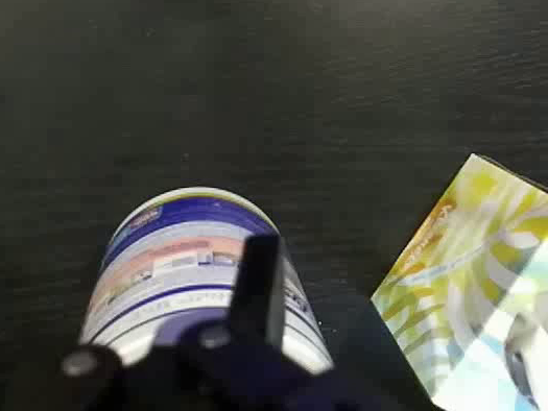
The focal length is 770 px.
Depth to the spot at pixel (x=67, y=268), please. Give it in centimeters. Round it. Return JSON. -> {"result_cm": 46}
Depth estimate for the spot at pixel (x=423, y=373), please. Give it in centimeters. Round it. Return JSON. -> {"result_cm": 38}
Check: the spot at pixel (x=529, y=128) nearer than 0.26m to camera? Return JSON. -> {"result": false}
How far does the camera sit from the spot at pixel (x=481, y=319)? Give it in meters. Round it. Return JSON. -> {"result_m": 0.36}
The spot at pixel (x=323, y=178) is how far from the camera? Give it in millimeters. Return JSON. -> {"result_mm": 462}
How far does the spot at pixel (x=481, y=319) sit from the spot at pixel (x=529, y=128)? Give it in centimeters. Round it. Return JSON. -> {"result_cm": 16}
